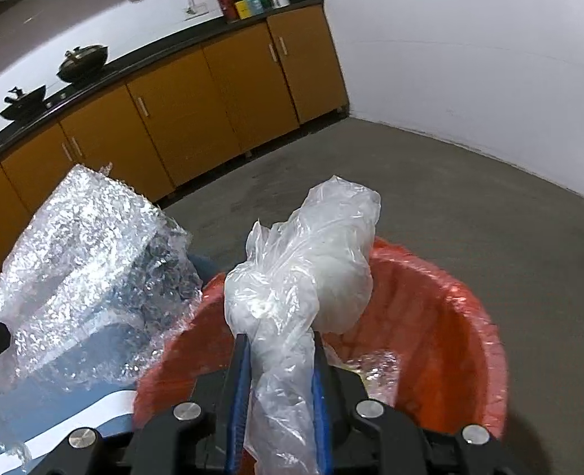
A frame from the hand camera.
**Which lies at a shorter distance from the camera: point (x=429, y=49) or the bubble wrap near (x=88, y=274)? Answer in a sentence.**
Of point (x=429, y=49) and the bubble wrap near (x=88, y=274), the camera is closer to the bubble wrap near (x=88, y=274).

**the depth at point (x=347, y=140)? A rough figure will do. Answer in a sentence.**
Relative to the camera, point (x=347, y=140) sits at a depth of 1.8 metres.

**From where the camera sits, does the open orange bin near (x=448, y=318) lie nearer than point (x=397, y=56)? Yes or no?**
yes

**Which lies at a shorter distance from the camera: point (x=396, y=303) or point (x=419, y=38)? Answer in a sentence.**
Of the two, point (x=396, y=303) and point (x=419, y=38), the one nearest the camera is point (x=396, y=303).

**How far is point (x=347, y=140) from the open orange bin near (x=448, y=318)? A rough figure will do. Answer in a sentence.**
The segment joining point (x=347, y=140) and the open orange bin near (x=448, y=318) has a length of 1.7 metres.

